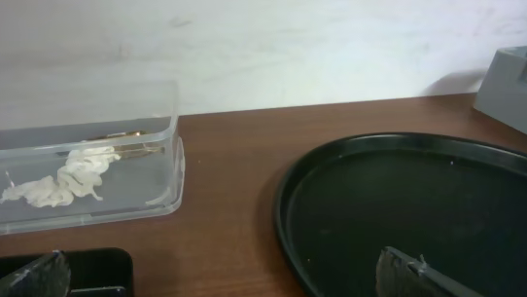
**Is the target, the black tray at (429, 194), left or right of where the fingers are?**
Right, that's it.

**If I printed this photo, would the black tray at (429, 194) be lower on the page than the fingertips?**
No.

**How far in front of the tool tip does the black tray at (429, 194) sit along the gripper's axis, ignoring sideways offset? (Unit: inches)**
9.7 inches along the approach axis.

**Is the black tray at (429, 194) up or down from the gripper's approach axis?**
The gripper should go down.

